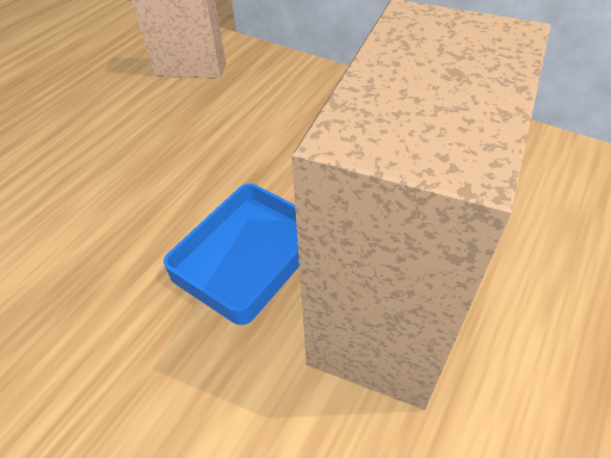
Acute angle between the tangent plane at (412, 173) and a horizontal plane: 0 deg
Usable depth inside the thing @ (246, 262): 1 centimeter
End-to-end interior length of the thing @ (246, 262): 7 centimeters
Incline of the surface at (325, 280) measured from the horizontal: 90 deg
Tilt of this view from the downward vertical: 39 deg
